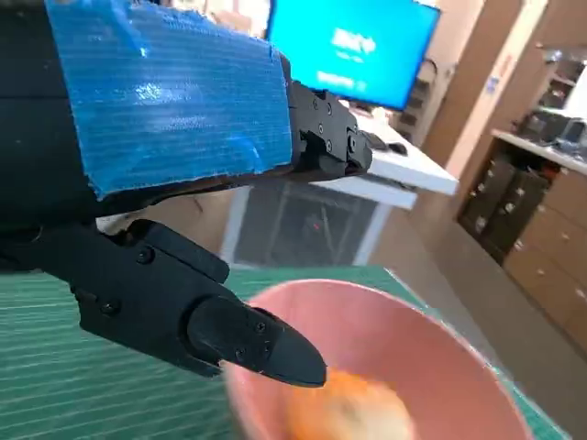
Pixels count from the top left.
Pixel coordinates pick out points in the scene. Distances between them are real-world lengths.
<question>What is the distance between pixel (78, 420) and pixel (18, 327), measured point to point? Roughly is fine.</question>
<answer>11 cm.</answer>
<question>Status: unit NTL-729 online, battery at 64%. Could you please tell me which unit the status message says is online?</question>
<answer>NTL-729</answer>
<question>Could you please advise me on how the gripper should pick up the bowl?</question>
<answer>Grip it gently by the rim and keep it level so that nothing inside falls out.</answer>
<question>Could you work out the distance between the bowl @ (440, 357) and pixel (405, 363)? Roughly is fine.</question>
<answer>3 cm.</answer>
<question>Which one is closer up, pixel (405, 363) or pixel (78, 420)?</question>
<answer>Pixel (78, 420).</answer>
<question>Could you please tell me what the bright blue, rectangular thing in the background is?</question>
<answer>A monitor or TV screen.</answer>
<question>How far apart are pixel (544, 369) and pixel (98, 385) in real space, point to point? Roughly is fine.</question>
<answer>206 cm.</answer>
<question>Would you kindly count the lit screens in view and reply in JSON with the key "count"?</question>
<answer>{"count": 1}</answer>
